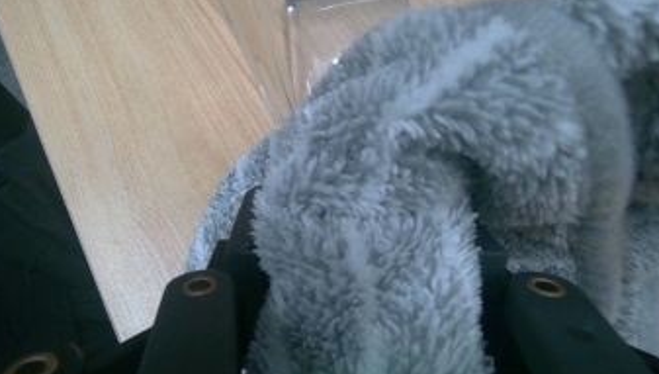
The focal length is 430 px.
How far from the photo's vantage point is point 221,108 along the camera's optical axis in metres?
0.16

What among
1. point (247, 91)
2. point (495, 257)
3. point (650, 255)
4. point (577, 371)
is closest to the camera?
point (577, 371)

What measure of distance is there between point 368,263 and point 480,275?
0.78 inches

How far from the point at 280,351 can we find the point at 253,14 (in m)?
0.14

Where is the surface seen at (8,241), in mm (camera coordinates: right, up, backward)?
(-193, -33, -244)

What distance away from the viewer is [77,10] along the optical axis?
7.28 inches

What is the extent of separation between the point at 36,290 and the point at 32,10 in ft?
0.48

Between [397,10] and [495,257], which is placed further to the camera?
[397,10]

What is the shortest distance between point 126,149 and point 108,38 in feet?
0.18

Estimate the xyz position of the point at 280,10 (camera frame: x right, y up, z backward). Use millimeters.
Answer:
(-20, 71, -172)

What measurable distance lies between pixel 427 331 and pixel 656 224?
0.07 metres

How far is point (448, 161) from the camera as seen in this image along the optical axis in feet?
0.25

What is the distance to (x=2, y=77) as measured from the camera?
0.97m

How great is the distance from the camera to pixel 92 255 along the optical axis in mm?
147

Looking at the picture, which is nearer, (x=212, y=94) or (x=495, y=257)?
(x=495, y=257)

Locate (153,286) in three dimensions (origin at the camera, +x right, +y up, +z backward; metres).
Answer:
(-0.060, -0.034, -0.141)

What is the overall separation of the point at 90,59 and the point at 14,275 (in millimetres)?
138

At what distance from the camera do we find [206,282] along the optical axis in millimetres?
73

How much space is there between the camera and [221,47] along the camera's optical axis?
0.555 feet

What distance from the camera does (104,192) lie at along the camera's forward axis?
0.15 meters

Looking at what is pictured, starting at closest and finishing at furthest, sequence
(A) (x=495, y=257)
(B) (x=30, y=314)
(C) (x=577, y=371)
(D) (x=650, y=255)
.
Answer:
(C) (x=577, y=371)
(A) (x=495, y=257)
(D) (x=650, y=255)
(B) (x=30, y=314)

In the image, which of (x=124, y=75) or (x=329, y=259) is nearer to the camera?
(x=329, y=259)

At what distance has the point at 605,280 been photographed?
0.305ft
